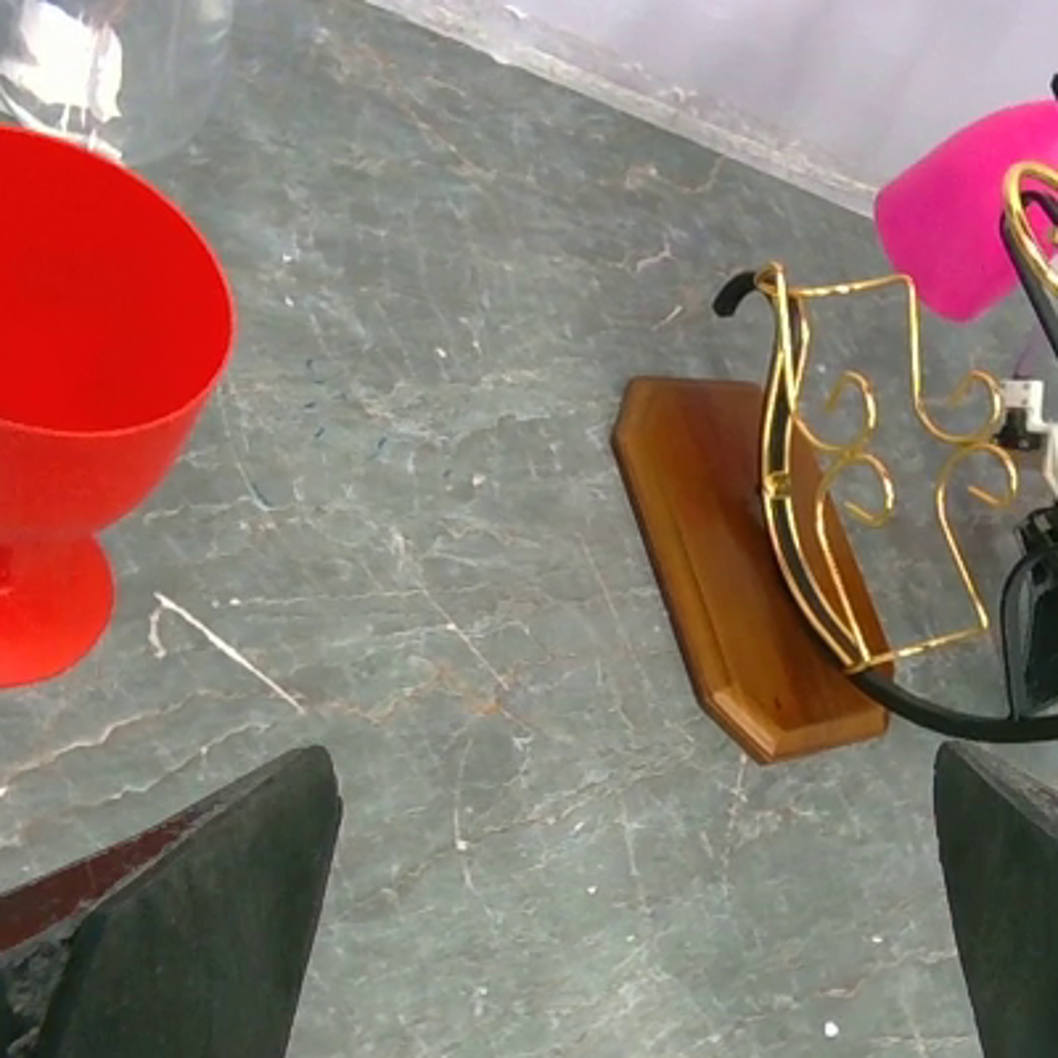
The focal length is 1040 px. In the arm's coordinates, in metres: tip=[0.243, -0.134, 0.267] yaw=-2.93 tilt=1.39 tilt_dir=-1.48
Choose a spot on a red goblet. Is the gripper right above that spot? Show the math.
Red goblet: at (33, 318)
Spot straight below the gripper: (227, 990)
Error right in the image ≈ -0.102 m
Error up in the image ≈ 0.157 m
Image right, in the arm's axes = (cos(yaw), sin(yaw)) = (cos(-2.93), sin(-2.93)) = (-0.978, -0.210)
Image up, in the arm's axes = (-sin(yaw), cos(yaw)) = (0.210, -0.978)
Move = error right · image right + error up · image up = -0.102 · (-0.978, -0.210) + 0.157 · (0.210, -0.978) = (0.133, -0.132) m
New position = tip + move = (0.243, -0.134) + (0.133, -0.132) = (0.376, -0.266) m
Length of the move = √(0.133² + (-0.132)²) = 0.187 m
Lined up (within 0.02 m)? 0.187 ≥ 0.02, so no
